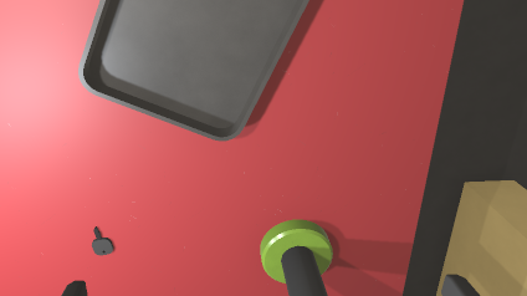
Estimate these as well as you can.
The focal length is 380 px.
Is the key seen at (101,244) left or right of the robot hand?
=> Left
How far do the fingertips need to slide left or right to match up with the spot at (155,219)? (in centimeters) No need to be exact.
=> Left: 9 centimeters
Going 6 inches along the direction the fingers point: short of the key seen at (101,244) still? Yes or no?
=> Yes
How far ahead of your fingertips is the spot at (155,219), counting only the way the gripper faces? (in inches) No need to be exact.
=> ~12 inches
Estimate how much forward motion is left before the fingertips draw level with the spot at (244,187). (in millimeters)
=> ~320 millimeters
